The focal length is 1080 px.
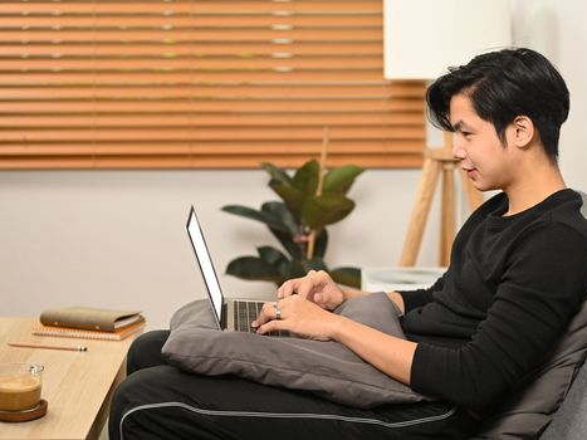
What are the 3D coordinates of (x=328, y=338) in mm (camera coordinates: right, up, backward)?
(64, -217, -1975)

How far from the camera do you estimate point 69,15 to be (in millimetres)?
4178

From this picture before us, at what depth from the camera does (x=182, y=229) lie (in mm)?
4281

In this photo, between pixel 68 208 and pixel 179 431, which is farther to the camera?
pixel 68 208

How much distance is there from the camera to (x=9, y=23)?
4162mm

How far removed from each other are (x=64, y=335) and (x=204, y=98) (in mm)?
1702

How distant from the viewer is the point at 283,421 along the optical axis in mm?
1845

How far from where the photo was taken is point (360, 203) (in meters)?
4.29

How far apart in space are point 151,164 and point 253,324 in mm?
2111

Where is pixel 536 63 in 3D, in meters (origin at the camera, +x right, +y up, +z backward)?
(0.45, 0.29, -2.01)

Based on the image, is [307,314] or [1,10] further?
[1,10]

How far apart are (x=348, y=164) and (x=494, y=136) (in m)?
2.20

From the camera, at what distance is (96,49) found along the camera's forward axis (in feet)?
13.7

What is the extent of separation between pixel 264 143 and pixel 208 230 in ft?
1.34

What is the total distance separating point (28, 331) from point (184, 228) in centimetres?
155

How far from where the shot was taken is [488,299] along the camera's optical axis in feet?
6.56

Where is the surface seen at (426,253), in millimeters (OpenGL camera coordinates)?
(530, -132, -4297)

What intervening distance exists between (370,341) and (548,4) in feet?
6.15

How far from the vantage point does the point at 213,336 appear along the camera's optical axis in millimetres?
1913

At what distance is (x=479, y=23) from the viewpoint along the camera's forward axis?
340 cm

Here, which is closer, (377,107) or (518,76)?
(518,76)
